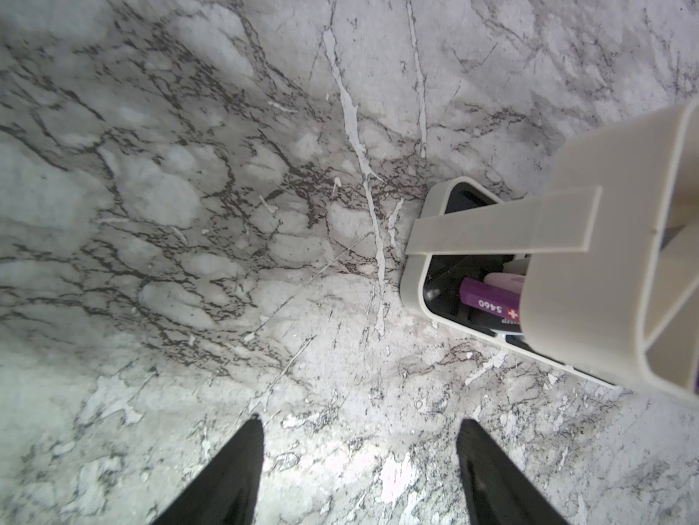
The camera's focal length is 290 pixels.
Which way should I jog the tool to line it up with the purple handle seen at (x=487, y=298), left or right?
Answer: Right
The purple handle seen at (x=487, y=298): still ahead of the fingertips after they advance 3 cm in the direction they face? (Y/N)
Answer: Y
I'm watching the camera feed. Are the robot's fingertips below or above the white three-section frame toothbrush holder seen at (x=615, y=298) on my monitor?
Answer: Below
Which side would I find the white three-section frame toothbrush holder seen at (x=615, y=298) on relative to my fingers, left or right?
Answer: Right
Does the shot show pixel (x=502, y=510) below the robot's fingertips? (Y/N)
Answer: Y
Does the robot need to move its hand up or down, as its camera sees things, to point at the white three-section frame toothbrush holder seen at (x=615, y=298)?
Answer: Up
